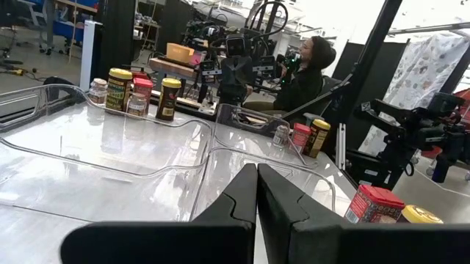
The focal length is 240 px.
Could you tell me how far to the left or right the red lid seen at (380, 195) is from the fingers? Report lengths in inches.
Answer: 8.9 in right
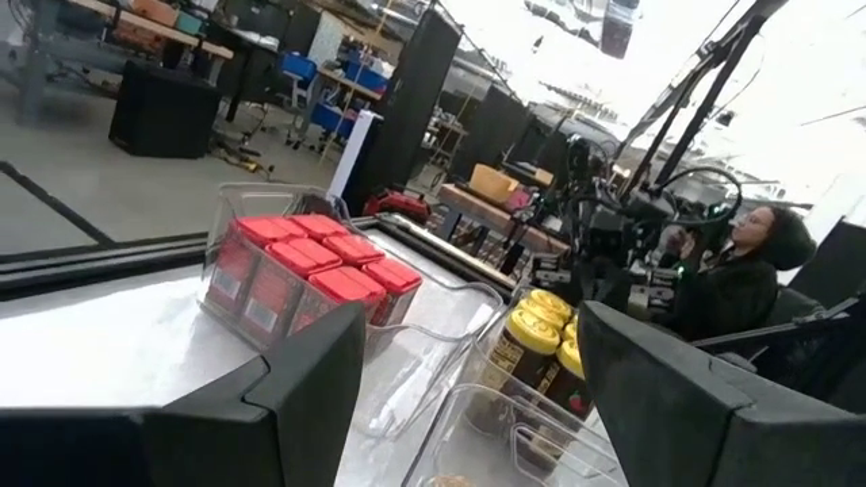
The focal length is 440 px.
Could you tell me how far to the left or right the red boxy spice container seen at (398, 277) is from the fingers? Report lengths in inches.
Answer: 1.9 in left
